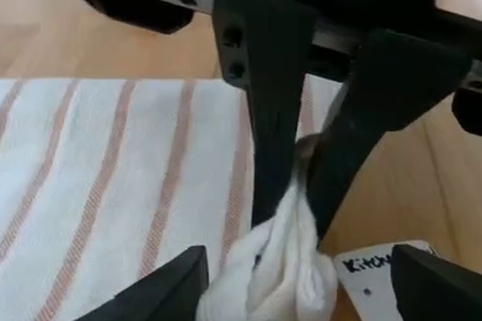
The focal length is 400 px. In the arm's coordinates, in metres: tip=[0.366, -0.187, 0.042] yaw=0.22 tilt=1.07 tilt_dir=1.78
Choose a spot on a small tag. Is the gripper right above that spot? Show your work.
Small tag: at (363, 265)
Where the gripper would land: (298, 268)
Offset right in the picture: about 0.032 m
Offset up in the picture: about 0.030 m
Picture right, in the arm's axes = (cos(yaw), sin(yaw)) = (cos(0.22), sin(0.22)) = (0.976, 0.218)
Picture up, in the arm's axes = (-sin(yaw), cos(yaw)) = (-0.218, 0.976)
Move = offset right * picture right + offset up * picture up = 0.032 * (0.976, 0.218) + 0.030 * (-0.218, 0.976) = (0.025, 0.036) m
Target = tip + move = (0.366, -0.187) + (0.025, 0.036) = (0.391, -0.151) m
Distance to move = sqrt(0.025^2 + 0.036^2) = 0.044 m
Lined up (within 0.02 m)? 0.044 >= 0.02, so no
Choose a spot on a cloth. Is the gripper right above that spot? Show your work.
Cloth: at (267, 301)
Where the gripper would land: (298, 268)
Offset right in the picture: about -0.009 m
Offset up in the picture: about -0.011 m
Picture right, in the arm's axes = (cos(yaw), sin(yaw)) = (cos(0.22), sin(0.22)) = (0.976, 0.218)
Picture up, in the arm's axes = (-sin(yaw), cos(yaw)) = (-0.218, 0.976)
Move = offset right * picture right + offset up * picture up = -0.009 * (0.976, 0.218) + (-0.011) * (-0.218, 0.976) = (-0.006, -0.013) m
Target = tip + move = (0.366, -0.187) + (-0.006, -0.013) = (0.360, -0.200) m
Distance to move = sqrt((-0.006)^2 + (-0.013)^2) = 0.014 m
Lined up (within 0.02 m)? 0.014 < 0.02, so yes
